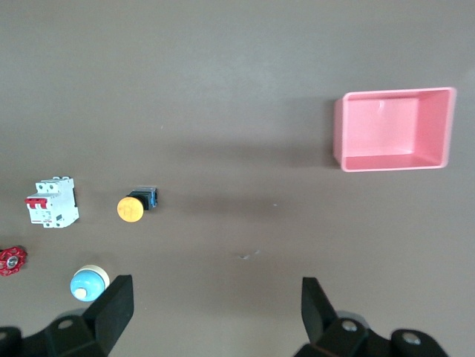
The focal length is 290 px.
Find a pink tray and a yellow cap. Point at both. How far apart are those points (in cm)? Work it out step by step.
Pink tray: at (387, 130), depth ~ 45.9 cm
Yellow cap: at (129, 207), depth ~ 43.0 cm
Difference in the image plane ~ 42.0 cm
Depth difference = 45.9 - 43.0 = 2.9 cm
Distance = sqrt(difference in the image plane**2 + depth difference**2) = sqrt(42.0**2 + 2.9**2) = 42.1 cm
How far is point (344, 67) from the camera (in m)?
0.44
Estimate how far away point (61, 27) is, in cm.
43.9
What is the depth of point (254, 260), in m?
0.52
